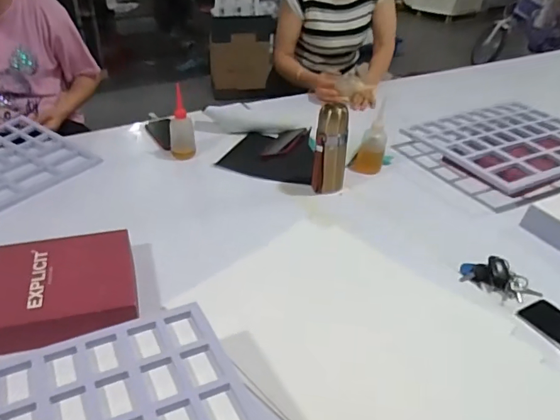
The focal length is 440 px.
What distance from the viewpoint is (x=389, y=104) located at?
2080 millimetres

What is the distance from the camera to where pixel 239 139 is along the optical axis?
1280 mm

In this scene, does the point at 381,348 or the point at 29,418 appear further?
the point at 381,348

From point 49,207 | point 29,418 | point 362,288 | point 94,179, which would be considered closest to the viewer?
point 29,418

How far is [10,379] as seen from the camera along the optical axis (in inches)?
19.02

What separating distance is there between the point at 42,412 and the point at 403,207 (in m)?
0.84

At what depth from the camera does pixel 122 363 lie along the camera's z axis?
50.9cm

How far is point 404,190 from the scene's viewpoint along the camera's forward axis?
1.12 m

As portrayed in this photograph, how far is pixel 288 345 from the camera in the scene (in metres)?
0.69

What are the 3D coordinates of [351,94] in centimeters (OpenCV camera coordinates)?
(23.1, -37.5, 155.9)

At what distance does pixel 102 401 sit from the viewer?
465mm

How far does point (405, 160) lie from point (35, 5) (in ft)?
3.82

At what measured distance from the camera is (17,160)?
1.13 meters

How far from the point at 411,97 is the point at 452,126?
0.81m

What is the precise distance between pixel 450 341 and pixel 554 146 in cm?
75.2

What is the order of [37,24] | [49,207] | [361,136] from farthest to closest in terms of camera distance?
[37,24], [361,136], [49,207]

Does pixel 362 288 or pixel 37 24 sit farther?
pixel 37 24

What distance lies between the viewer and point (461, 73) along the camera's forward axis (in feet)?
7.06

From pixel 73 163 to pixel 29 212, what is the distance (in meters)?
0.24

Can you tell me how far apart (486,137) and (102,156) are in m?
1.01

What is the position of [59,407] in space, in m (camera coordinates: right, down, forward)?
(-0.249, 0.223, 0.456)

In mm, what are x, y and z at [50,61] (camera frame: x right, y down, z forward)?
(-733, -469, 1396)

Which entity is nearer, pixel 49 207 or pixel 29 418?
pixel 29 418
